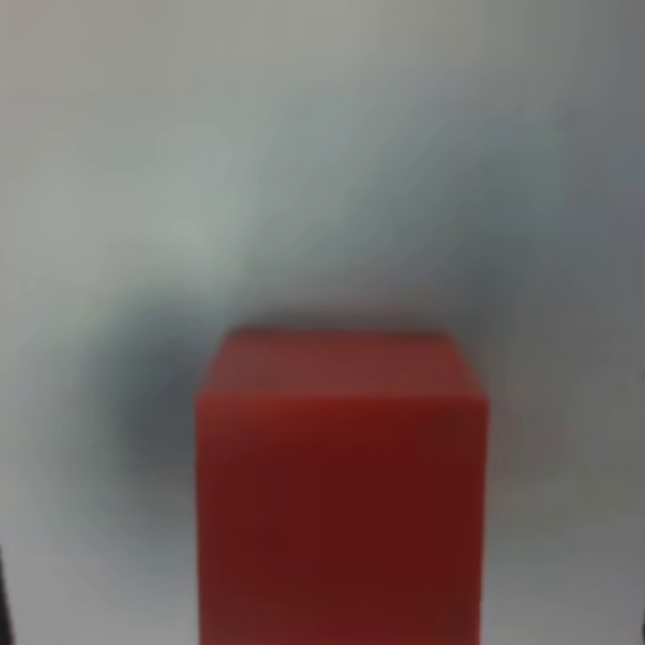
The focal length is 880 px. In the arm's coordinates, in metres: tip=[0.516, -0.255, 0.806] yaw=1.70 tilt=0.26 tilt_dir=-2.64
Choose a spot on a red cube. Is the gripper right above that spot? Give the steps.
Red cube: at (339, 492)
Going straight down, the gripper lands at: (308, 556)
Offset right in the image ≈ 0.004 m
Offset up in the image ≈ 0.010 m
Image right, in the arm's axes = (cos(yaw), sin(yaw)) = (cos(1.70), sin(1.70)) = (-0.129, 0.992)
Image up, in the arm's axes = (-sin(yaw), cos(yaw)) = (-0.992, -0.129)
Move = offset right × image right + offset up × image up = 0.004 × (-0.129, 0.992) + 0.010 × (-0.992, -0.129) = (-0.010, 0.003) m
New position = tip + move = (0.516, -0.255) + (-0.010, 0.003) = (0.506, -0.252) m
Length of the move = √((-0.010)² + 0.003²) = 0.010 m
Lined up (within 0.02 m)? 0.010 < 0.02, so yes
